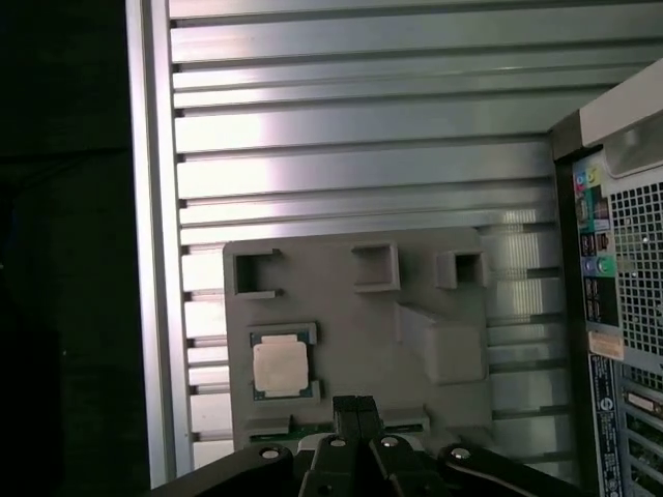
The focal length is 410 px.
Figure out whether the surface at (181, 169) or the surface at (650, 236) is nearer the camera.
Going with the surface at (650, 236).
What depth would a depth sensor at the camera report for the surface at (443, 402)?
34.5 centimeters or so.
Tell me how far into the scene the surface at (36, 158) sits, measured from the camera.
It's 115.2 centimeters away.
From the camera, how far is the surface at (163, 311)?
Looks like 35.2 centimeters.
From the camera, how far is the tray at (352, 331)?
About 34.5 centimeters from the camera.
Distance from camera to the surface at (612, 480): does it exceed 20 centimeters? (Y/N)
Y
